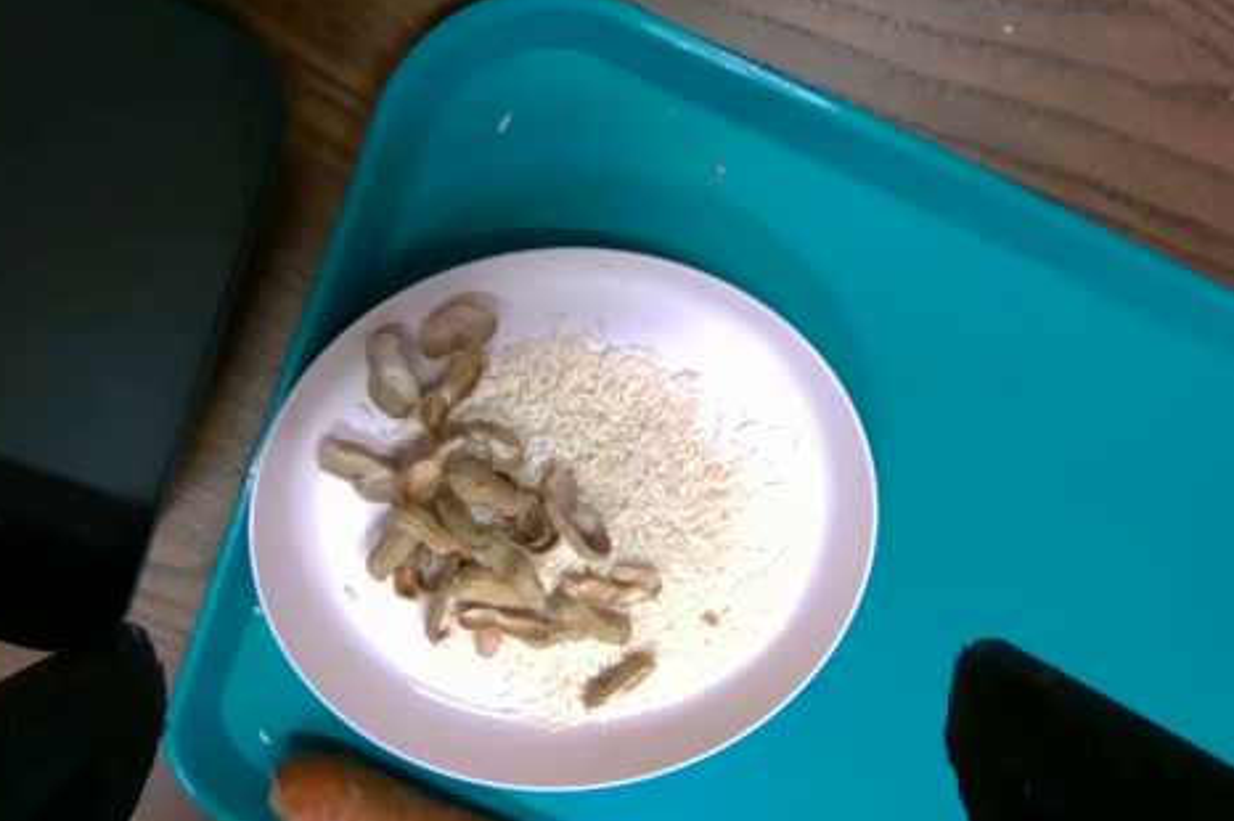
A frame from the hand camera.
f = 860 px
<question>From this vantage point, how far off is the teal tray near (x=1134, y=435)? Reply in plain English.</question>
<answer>Its depth is about 27 cm.</answer>
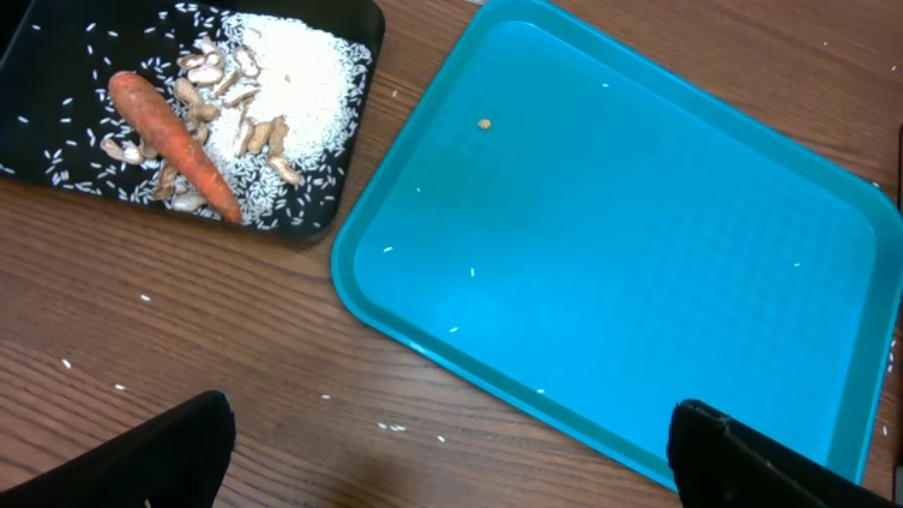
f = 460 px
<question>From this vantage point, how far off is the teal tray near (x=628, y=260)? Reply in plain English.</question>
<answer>Its depth is about 35 cm.</answer>
